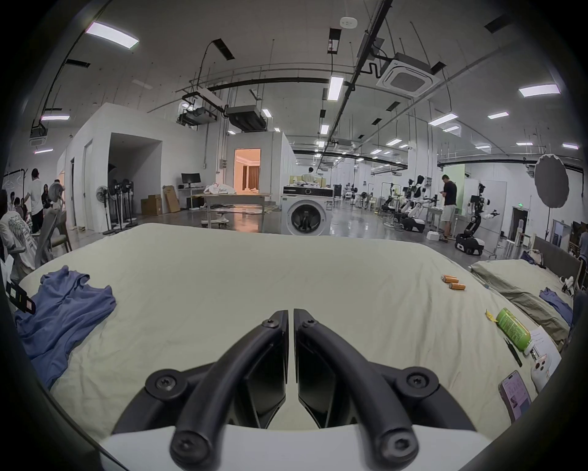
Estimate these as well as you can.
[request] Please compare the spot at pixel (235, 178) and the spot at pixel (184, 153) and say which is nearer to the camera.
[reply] the spot at pixel (184, 153)
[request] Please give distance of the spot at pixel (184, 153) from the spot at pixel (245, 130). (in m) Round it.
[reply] 2.5 meters
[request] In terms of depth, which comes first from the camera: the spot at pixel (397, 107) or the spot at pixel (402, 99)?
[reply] the spot at pixel (402, 99)
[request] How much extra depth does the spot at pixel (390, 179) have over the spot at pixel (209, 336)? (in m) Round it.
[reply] 6.7 meters
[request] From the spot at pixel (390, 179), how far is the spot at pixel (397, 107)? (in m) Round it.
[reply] 3.6 meters
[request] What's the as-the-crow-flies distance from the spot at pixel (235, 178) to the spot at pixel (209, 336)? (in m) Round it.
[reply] 7.5 meters
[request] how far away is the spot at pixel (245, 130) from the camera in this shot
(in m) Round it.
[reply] 5.8 meters
